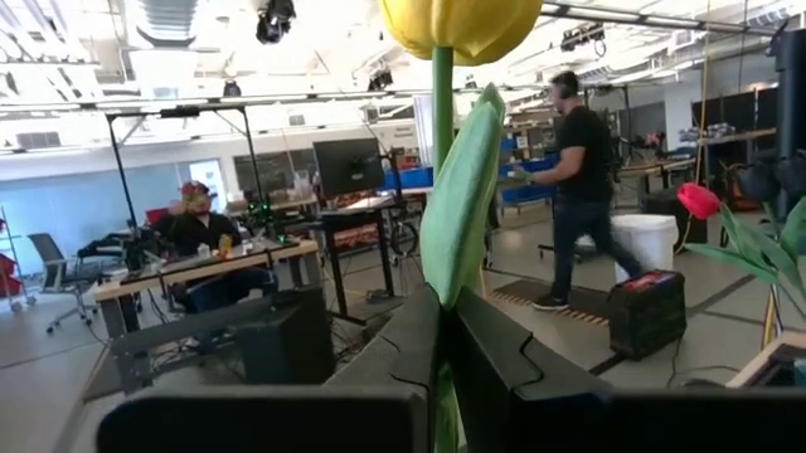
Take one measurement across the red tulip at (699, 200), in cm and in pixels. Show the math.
True size ≈ 5.0 cm
Edge pixels: (683, 184), (713, 214)
Size in the image = √((713 - 683)² + (214 - 184)²) = 42 px
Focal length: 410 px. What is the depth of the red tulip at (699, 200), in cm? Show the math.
Distance = focal length × true size / size in the image = 410 × 5.0 / 42 = 48.8 cm
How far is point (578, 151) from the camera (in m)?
2.61
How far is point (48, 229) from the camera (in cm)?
456.8
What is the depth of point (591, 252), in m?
4.01
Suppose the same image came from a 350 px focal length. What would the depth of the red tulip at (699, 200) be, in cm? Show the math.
Distance = focal length × true size / size in the image = 350 × 5.0 / 42 = 41.7 cm
